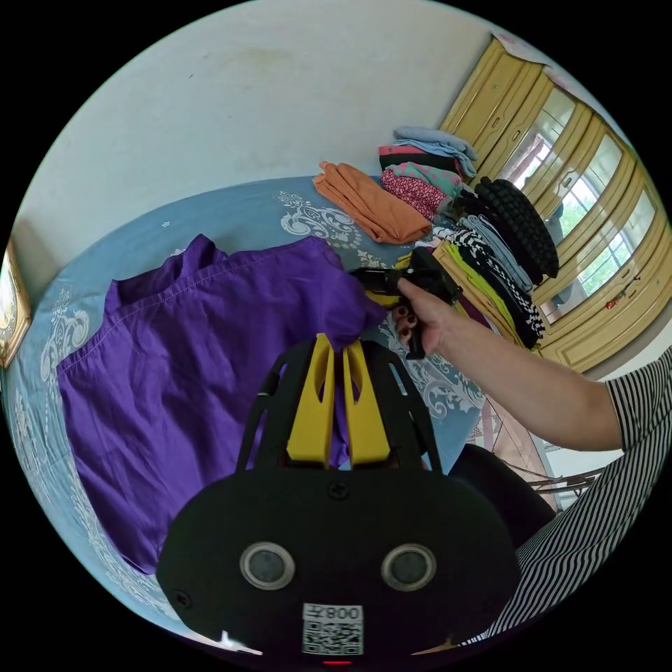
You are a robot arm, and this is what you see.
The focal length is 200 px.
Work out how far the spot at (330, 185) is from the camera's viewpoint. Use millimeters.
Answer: 704
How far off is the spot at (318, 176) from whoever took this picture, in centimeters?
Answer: 74.4
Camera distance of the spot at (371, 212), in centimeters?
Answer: 66.9
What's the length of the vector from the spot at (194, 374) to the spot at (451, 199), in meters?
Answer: 1.359
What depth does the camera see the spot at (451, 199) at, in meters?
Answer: 0.830
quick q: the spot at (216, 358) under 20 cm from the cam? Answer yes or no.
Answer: no
